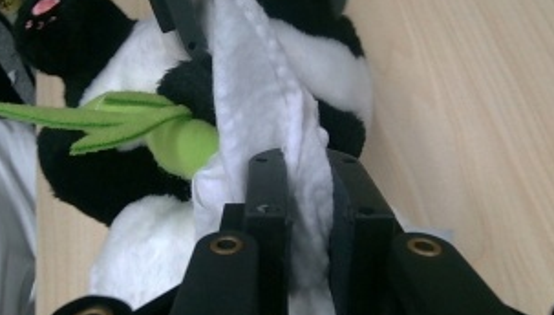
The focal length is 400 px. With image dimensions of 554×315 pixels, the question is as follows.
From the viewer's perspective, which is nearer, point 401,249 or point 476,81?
point 401,249

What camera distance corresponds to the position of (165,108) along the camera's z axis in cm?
14.7

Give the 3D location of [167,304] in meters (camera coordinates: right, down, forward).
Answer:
(-0.017, 0.023, 0.062)

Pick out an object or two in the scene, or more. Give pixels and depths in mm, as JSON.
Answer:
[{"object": "green felt bamboo sprig", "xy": [117, 121], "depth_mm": 145}, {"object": "white cloth garment", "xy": [264, 107], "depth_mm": 90}]

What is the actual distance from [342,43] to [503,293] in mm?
161

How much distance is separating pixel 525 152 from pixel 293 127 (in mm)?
211

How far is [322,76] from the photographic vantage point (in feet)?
0.49

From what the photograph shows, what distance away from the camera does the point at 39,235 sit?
0.767ft

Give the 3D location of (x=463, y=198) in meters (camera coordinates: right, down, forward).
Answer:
(0.108, 0.024, 0.235)

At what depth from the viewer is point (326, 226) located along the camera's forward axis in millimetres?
86

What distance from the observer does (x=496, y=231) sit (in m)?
0.23

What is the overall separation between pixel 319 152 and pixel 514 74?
0.764ft

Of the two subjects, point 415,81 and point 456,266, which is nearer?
point 456,266

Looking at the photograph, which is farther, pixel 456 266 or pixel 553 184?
pixel 553 184

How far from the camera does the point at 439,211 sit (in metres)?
0.23

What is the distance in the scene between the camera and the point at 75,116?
0.15m

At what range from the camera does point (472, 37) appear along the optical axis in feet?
0.90

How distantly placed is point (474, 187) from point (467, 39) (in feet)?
0.35
